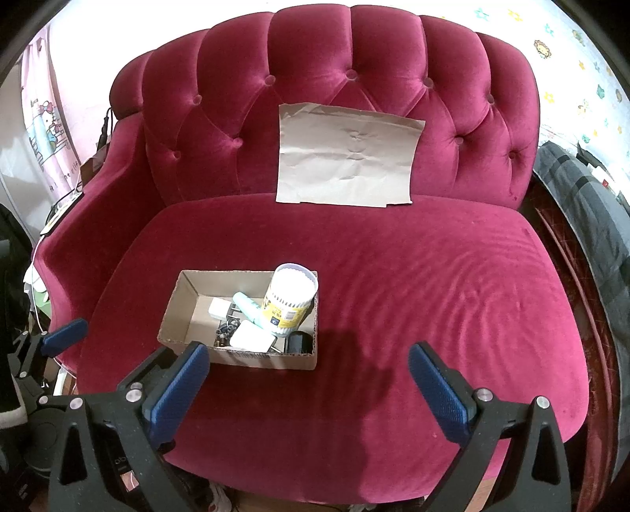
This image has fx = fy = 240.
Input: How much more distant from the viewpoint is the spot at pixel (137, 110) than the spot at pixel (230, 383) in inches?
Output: 5.4 inches
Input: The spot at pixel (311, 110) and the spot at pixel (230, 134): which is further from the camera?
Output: the spot at pixel (230, 134)
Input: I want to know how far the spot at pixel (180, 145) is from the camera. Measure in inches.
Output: 19.6 inches
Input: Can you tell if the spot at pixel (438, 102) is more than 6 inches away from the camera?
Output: yes
